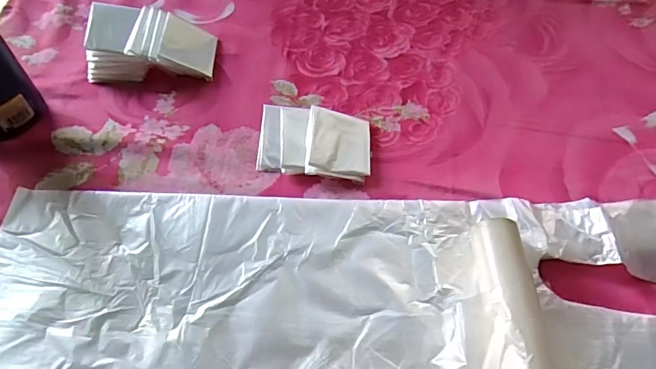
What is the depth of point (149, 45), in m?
0.499
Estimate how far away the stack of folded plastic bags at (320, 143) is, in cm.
45.2
